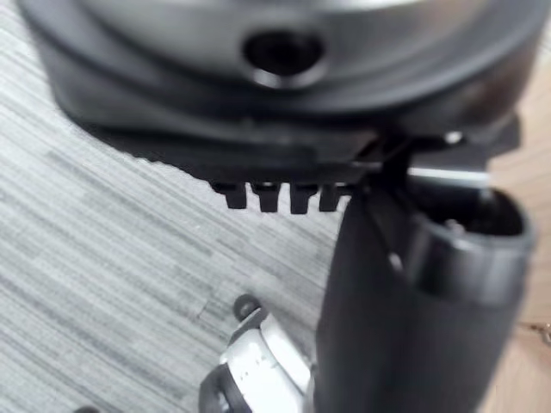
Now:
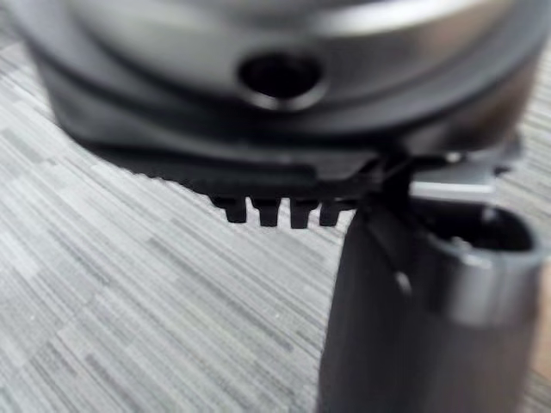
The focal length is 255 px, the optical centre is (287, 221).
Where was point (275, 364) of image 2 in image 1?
[195, 266]
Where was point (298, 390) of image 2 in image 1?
[216, 285]
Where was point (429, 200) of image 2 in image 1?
moved
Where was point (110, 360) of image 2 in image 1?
[17, 273]
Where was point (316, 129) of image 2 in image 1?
moved
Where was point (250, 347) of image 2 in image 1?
[170, 253]
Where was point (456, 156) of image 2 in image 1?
moved
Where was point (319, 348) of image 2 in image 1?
[237, 251]
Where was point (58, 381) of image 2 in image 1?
out of view
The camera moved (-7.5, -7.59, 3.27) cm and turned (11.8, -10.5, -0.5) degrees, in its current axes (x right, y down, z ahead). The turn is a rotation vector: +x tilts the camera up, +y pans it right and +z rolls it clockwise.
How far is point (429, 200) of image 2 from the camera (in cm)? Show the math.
In image 1: it moved, so can't triangulate
Depth ≈ 4.4 cm
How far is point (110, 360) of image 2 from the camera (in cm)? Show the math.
In image 1: (17, 273)
Lens distortion: small
Corrected for the turn = (17, 273) rotated by (-11.8, 10.5, 0.5) degrees = (89, 316)
Disparity in y = 316 - 360 = -44 px
Pixels from centre = 316 - 221 = 95 px
Depth = (focal length × move down - pixels from centre × move ahead) / disparity = (255 × (-7.59) - 95 × 3.27) / (-44) = (-1935.45 - 310.65) / (-44) = -2246.1 / (-44) = 51.0 cm
